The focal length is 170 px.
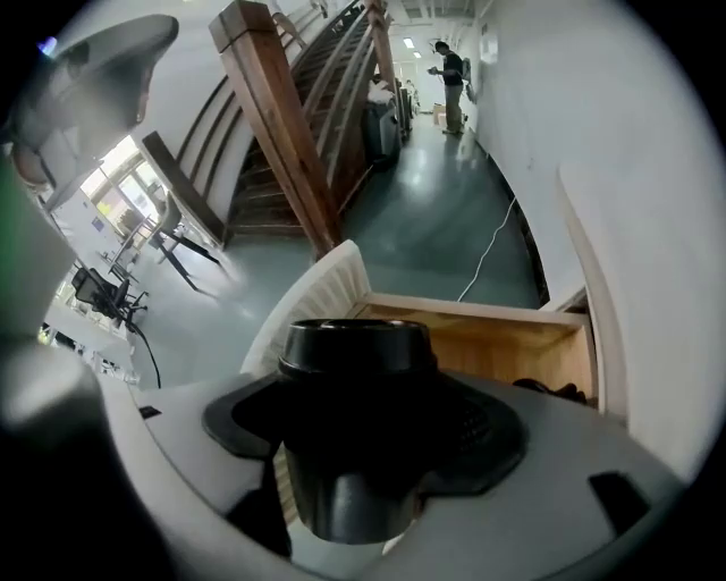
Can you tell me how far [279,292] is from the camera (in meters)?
1.10

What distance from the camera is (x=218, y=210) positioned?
146.6 cm

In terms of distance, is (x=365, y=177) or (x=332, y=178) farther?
(x=365, y=177)

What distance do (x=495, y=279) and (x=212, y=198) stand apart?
101.07 inches

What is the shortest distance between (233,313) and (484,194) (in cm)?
233.0

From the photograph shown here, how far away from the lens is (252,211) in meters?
1.57

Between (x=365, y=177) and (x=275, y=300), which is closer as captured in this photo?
(x=275, y=300)

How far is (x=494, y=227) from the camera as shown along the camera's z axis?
104.1 centimetres

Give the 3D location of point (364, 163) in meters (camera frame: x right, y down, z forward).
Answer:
(0.053, -1.269, 1.555)

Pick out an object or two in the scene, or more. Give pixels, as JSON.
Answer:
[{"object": "dark cable", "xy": [572, 392]}, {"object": "black hair dryer", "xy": [355, 426]}]

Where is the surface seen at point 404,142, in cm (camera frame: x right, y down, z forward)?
(74.7, -240.0, 231.2)

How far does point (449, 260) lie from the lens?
3.210ft

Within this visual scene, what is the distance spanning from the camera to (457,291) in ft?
2.86

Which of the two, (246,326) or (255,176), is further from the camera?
(255,176)

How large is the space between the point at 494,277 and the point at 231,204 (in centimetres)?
249.4

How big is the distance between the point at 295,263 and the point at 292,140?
32.58 inches

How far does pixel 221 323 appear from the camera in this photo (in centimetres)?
105.9

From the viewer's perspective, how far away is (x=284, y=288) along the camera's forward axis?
1107 mm
